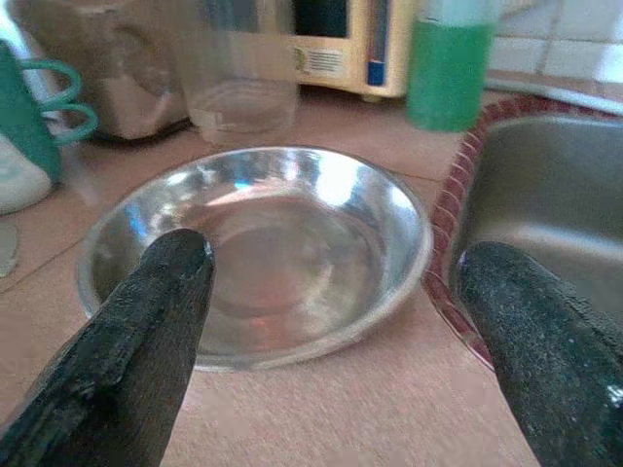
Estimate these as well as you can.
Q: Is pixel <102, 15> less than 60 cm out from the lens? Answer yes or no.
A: yes
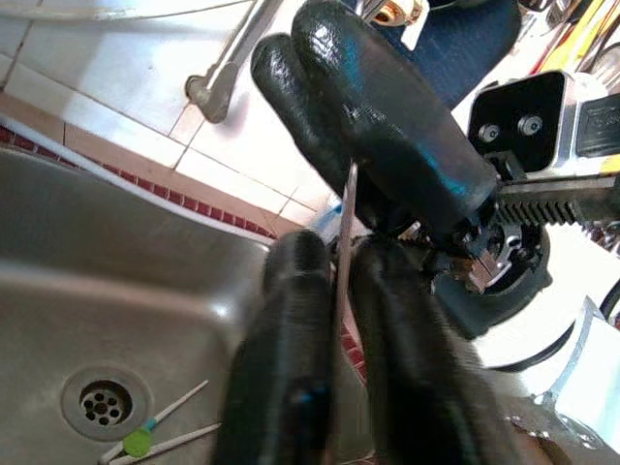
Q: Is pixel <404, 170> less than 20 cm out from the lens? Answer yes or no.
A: yes
